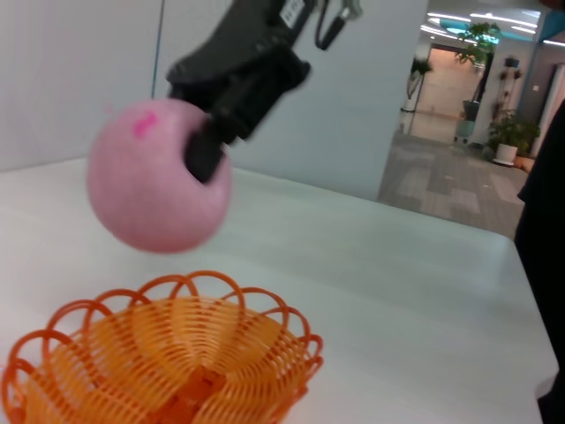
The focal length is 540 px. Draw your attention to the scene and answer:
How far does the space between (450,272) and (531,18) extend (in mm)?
3075

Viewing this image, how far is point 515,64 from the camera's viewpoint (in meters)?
3.164

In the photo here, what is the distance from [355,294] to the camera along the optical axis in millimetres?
433

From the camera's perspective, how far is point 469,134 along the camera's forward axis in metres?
3.304

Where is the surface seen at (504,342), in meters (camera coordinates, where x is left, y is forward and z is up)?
(-0.168, 0.401, -0.095)

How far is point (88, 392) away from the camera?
0.237 meters

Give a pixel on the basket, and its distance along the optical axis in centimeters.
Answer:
(169, 354), 27.6 centimeters

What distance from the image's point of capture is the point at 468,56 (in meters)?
3.179

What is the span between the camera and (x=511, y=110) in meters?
3.227

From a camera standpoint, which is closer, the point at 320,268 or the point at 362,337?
the point at 362,337

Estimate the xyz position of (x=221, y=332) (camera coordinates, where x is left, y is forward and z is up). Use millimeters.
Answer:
(30, 293, -64)

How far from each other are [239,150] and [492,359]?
1.677 feet

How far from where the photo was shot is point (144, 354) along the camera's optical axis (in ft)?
0.881

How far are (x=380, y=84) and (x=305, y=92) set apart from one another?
0.102 m

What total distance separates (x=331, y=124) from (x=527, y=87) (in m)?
2.858

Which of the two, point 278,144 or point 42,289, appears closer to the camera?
point 42,289

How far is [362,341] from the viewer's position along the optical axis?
0.363 meters

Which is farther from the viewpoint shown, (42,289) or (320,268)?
(320,268)

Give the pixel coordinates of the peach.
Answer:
[157, 187]
